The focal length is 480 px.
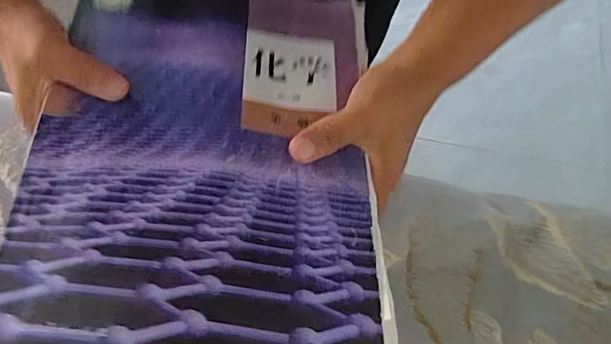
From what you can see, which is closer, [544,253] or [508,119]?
[544,253]

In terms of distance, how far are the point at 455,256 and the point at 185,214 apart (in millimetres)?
448

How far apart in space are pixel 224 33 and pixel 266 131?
0.291 ft

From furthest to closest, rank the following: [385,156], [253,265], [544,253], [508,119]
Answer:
1. [508,119]
2. [544,253]
3. [385,156]
4. [253,265]

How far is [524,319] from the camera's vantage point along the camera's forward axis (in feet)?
2.02

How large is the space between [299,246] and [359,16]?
20.9cm

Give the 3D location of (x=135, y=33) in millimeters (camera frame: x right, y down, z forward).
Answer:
(-125, -101, 346)

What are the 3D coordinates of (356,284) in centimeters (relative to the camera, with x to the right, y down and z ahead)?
(2.6, 6.2, 26.3)

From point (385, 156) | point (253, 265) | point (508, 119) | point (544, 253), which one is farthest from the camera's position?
point (508, 119)

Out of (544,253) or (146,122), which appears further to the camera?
(544,253)

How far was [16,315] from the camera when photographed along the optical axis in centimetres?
21.6

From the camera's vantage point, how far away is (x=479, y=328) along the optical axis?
59.7cm

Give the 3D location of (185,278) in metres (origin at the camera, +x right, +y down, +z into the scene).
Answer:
(-0.064, 0.056, 0.242)

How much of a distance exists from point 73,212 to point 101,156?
0.135 ft

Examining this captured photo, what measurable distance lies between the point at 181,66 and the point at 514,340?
0.51 metres

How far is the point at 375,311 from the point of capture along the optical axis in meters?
0.26

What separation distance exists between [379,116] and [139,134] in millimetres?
151

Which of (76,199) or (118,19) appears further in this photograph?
(118,19)

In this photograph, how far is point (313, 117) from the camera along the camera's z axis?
32.6 centimetres

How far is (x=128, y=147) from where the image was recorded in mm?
285

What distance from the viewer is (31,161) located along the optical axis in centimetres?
26.9

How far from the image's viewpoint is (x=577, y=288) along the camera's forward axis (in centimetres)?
62.9

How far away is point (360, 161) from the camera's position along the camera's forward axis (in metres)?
0.32
